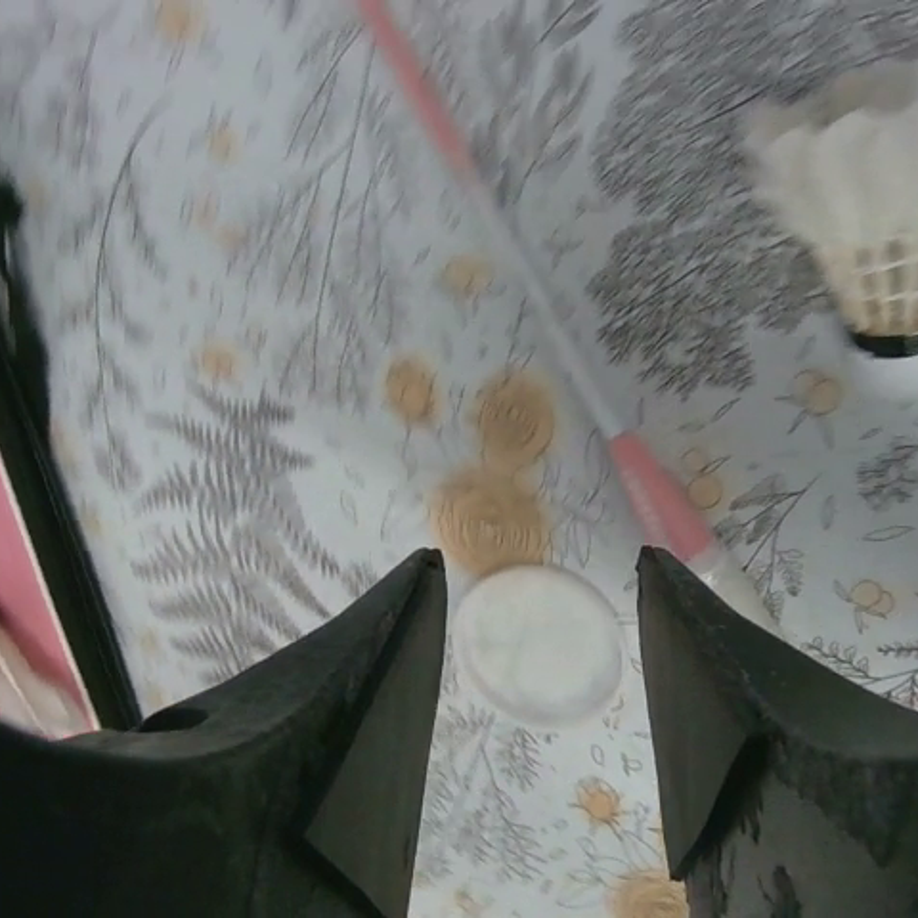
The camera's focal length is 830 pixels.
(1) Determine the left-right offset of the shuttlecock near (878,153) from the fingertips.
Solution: 71mm to the right
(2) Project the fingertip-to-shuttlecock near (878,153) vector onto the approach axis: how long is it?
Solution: 81mm
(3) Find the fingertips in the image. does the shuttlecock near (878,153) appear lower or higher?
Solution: higher
